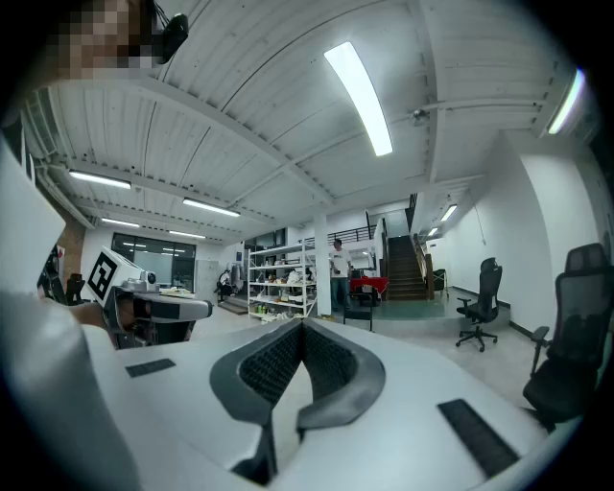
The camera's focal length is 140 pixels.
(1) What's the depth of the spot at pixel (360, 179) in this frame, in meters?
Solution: 2.441 m
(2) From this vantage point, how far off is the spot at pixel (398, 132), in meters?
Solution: 1.354 m
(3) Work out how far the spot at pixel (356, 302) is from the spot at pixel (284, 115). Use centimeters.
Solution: 458.4 cm
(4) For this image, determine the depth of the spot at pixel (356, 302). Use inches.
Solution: 162.0 in
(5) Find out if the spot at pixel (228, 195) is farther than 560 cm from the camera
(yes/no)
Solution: no
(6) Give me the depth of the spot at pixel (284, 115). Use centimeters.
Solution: 124.2 cm
